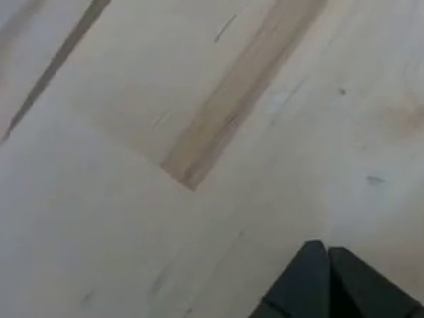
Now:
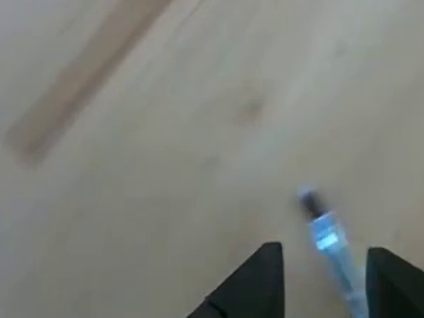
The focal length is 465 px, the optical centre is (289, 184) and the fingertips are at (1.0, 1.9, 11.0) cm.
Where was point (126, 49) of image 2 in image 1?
[281, 57]
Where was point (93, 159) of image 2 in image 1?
[251, 181]
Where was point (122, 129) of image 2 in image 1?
[278, 147]
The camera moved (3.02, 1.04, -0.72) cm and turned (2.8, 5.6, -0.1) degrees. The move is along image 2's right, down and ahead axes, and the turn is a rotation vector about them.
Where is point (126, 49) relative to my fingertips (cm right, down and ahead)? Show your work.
Same point in image 1: (281, 57)
Lens distortion: small
Without the rotation = (281, 57) rotated by (-2.8, -5.6, 0.1) degrees = (236, 80)
Shift in x = 236 - 126 = 110 px
Pixels from centre = 236 - 289 = -53 px
Depth = (focal length * move right - pixels from centre * move ahead) / shift = (465 * 3.02 - (-53) * (-0.72)) / 110 = (1404.3 - 38.16) / 110 = 1366.14 / 110 = 12.4 cm
Right of the camera = (x - centre x) * depth / focal length = (126 - 289) * 12.4 / 465 = -4.3 cm
Down from the camera = (y - centre y) * depth / focal length = (49 - 184) * 12.4 / 465 = -3.6 cm
Offset = (right, down, depth) - fingertips = (-4.3, -3.6, 12.4) - (1.0, 1.9, 11.0) = (-5.3, -5.5, 1.4) cm
If I closed now, would that point be between the fingertips? no
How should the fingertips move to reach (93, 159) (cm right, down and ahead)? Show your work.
Same point in image 1: (251, 181)
Lens distortion: small
Without the rotation = (251, 181) rotated by (-2.8, -5.6, 0.1) degrees = (205, 204)
Shift in x = 205 - 93 = 112 px
Pixels from centre = 205 - 289 = -84 px
Depth = (focal length * move right - pixels from centre * move ahead) / shift = (465 * 3.02 - (-84) * (-0.72)) / 112 = (1404.3 - 60.48) / 112 = 1343.82 / 112 = 12.0 cm
Right of the camera = (x - centre x) * depth / focal length = (93 - 289) * 12.0 / 465 = -5.1 cm
Down from the camera = (y - centre y) * depth / focal length = (159 - 184) * 12.0 / 465 = -0.6 cm
Offset = (right, down, depth) - fingertips = (-5.1, -0.6, 12.0) - (1.0, 1.9, 11.0) = (-6.1, -2.5, 1.0) cm
If I closed now, would that point be between the fingertips? no
